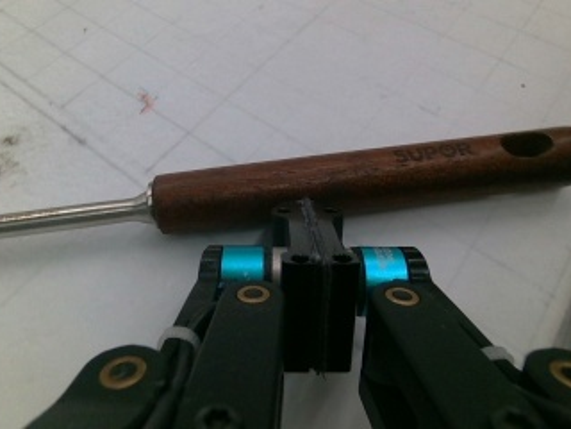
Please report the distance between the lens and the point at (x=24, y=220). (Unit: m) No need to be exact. 0.11
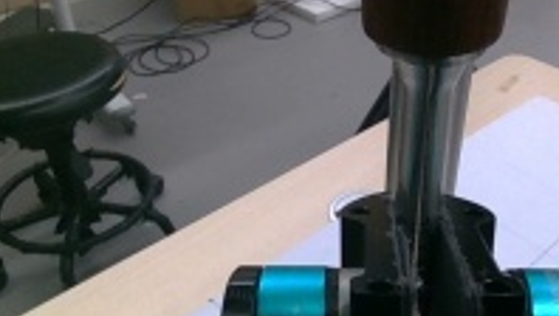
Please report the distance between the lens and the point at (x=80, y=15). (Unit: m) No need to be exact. 2.47
